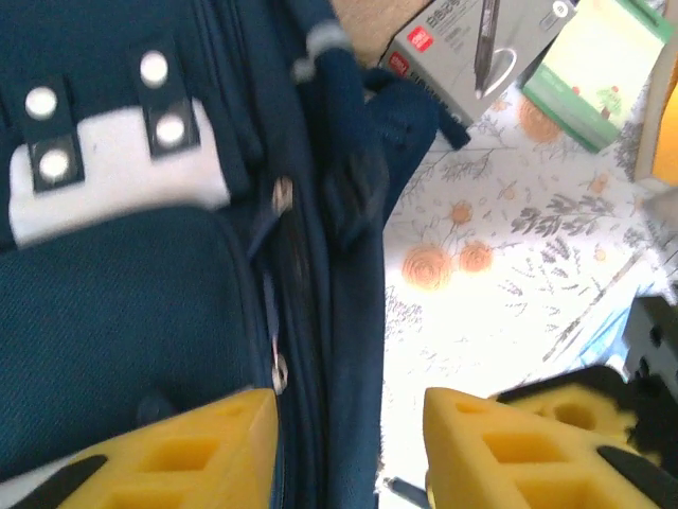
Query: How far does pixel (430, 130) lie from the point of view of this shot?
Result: Close to 27.1 centimeters.
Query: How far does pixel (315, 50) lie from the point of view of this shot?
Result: Close to 20.9 centimeters.
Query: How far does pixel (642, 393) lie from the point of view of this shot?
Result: Close to 12.3 centimeters.
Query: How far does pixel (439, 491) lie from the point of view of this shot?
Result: Close to 8.2 centimeters.
